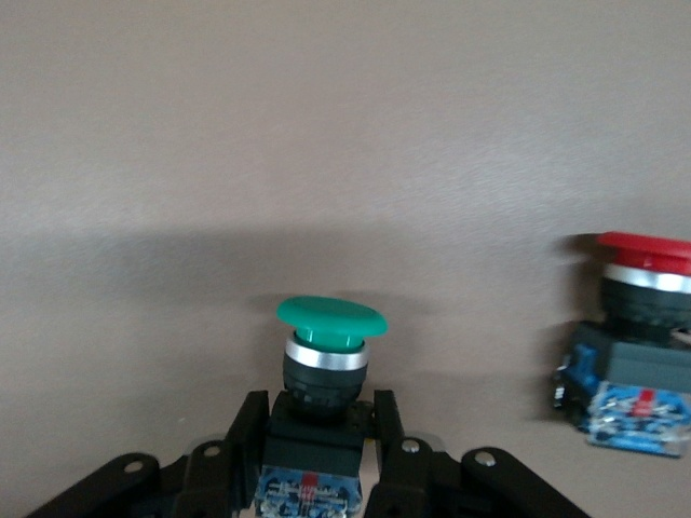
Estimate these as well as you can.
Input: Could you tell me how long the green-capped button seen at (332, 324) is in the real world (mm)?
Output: Around 35 mm, longest side.
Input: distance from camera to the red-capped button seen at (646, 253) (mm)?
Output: About 145 mm from the camera.
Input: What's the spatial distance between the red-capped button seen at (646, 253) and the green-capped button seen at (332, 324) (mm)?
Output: Around 113 mm.
